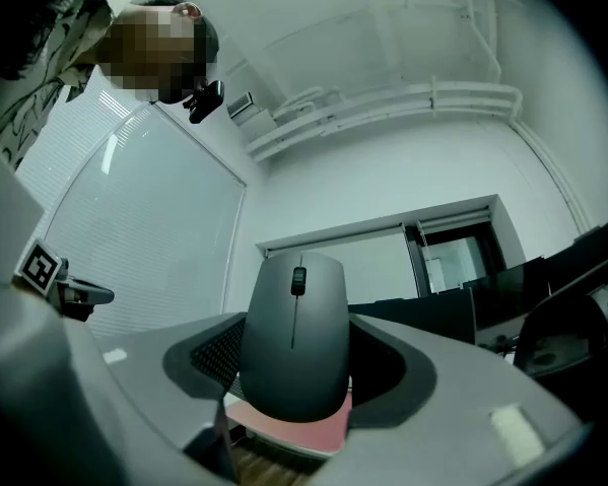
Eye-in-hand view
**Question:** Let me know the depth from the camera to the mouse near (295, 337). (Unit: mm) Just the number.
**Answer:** 84

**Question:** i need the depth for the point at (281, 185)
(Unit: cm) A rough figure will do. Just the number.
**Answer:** 168

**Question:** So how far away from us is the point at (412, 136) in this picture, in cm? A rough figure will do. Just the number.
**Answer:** 119

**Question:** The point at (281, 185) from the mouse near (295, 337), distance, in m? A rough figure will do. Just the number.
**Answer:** 1.77

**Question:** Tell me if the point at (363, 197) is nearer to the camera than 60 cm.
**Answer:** No

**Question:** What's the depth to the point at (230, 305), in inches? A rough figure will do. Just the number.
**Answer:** 42

